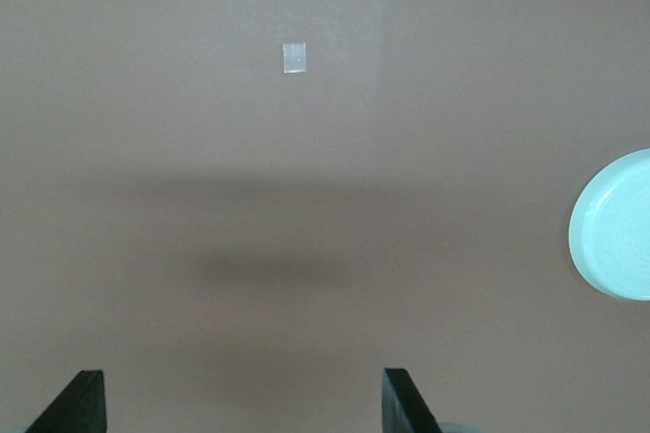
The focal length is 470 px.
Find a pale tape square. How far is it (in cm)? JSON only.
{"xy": [295, 57], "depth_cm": 50.1}
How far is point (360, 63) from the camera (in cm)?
50.0
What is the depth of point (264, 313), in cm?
56.5
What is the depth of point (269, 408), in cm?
59.3
